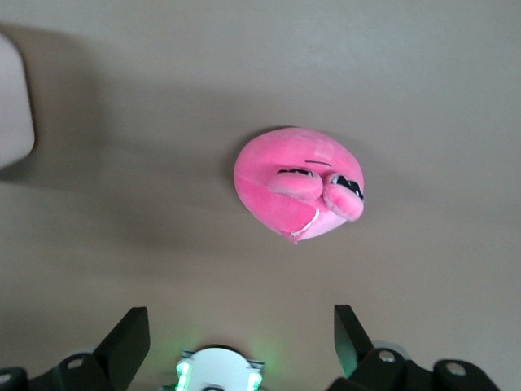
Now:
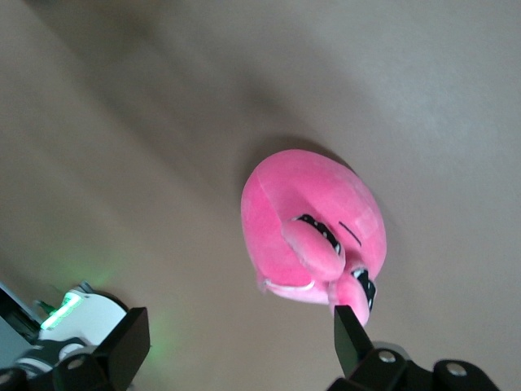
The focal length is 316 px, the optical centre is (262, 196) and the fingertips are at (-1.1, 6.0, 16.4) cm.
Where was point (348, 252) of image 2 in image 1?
[322, 174]
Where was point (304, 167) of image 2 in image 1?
[260, 146]
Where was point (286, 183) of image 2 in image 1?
[256, 164]
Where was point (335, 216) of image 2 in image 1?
[300, 159]
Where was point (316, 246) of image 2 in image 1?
[292, 180]
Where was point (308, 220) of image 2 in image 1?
[281, 171]
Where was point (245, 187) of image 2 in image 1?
[236, 188]
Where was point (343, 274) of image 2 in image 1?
[325, 186]
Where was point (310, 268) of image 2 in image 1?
[300, 196]
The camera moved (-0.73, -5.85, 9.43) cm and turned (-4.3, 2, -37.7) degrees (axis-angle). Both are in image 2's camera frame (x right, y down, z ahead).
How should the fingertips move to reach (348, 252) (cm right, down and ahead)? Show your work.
Same point in image 1: (322, 174)
Lens distortion: small
Without the rotation = (322, 174) rotated by (4.3, -2, 37.7) degrees = (320, 190)
Parallax in y = 190 − 252 = -62 px
Pixels from centre = 190 − 196 = -6 px
Depth = (focal length × move down − pixels from centre × move ahead) ÷ parallax = (316 × (-5.85) − (-6) × 9.43) ÷ (-62) = (-1848.6 − (-56.58)) ÷ (-62) = -1792.02 ÷ (-62) = 28.9 cm
Right of the camera = (x − centre x) × depth ÷ focal length = (348 − 262) × 28.9 ÷ 316 = 7.9 cm
Down from the camera = (y − centre y) × depth ÷ focal length = (252 − 196) × 28.9 ÷ 316 = 5.1 cm
From the fingertips = (right, down, depth) − fingertips = (7.9, 5.1, 28.9) − (-1.1, 6.0, 16.4) = (9.0, -0.9, 12.5) cm
If I closed now, would that point be between the fingertips? no
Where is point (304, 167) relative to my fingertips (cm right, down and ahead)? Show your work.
Same point in image 1: (260, 146)
Lens distortion: small
Without the rotation = (260, 146) rotated by (4.3, -2, 37.7) degrees = (289, 129)
Parallax in y = 129 − 167 = -38 px
Pixels from centre = 129 − 196 = -67 px
Depth = (focal length × move down − pixels from centre × move ahead) ÷ parallax = (316 × (-5.85) − (-67) × 9.43) ÷ (-38) = (-1848.6 − (-631.81)) ÷ (-38) = -1216.79 ÷ (-38) = 32.0 cm
Right of the camera = (x − centre x) × depth ÷ focal length = (304 − 262) × 32.0 ÷ 316 = 4.3 cm
Down from the camera = (y − centre y) × depth ÷ focal length = (167 − 196) × 32.0 ÷ 316 = -2.9 cm
From the fingertips = (right, down, depth) − fingertips = (4.3, -2.9, 32.0) − (-1.1, 6.0, 16.4) = (5.4, -8.9, 15.6) cm
If I closed now, would that point be between the fingertips? no
